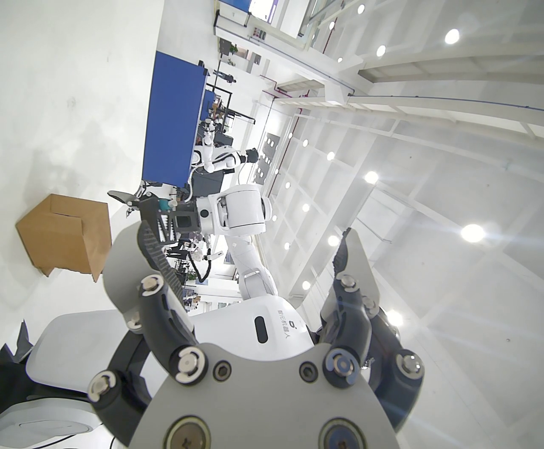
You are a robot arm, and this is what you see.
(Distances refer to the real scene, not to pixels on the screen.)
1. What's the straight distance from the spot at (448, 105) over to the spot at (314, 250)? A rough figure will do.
14 ft
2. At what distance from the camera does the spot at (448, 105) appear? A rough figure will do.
10 ft
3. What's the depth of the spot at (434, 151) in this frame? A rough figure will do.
13 ft
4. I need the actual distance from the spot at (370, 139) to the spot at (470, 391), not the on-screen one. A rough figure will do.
18 ft
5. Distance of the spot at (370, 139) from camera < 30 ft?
Yes
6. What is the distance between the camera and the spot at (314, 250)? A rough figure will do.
20 ft
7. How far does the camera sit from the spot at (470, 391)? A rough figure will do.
9 ft
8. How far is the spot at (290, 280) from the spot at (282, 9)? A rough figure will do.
26 ft
